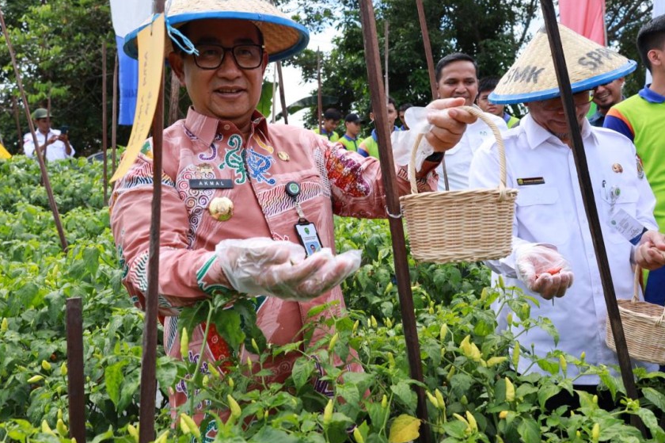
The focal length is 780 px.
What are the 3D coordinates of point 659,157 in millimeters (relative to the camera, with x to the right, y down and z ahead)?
(1465, -288, 3489)

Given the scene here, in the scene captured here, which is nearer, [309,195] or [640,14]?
[309,195]

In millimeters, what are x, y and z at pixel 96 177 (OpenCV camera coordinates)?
(-2377, -440, 7903)

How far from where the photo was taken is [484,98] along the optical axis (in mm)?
6227

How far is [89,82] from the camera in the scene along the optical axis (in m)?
18.3

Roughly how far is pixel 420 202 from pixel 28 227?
11.8 feet

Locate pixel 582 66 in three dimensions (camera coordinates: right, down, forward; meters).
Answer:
(0.76, -0.47, 2.36)

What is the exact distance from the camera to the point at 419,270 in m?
3.34

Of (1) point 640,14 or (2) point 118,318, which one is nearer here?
(2) point 118,318

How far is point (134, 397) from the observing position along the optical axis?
207cm

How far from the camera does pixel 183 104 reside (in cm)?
1570

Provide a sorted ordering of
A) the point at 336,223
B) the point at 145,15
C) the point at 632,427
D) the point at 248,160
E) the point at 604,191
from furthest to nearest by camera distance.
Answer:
the point at 336,223
the point at 604,191
the point at 248,160
the point at 632,427
the point at 145,15

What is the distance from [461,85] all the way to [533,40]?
218cm

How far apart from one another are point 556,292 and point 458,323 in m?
0.27

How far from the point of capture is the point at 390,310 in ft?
9.31

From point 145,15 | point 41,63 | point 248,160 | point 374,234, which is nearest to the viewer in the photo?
point 145,15

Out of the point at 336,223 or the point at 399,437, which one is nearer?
the point at 399,437

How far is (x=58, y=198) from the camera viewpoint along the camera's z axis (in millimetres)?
6720

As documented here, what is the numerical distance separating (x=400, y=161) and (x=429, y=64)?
2.23ft

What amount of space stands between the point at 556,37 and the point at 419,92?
15325 millimetres

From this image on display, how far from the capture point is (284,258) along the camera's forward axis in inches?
53.3

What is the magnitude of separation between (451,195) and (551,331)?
484mm

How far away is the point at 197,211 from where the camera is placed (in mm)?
1790
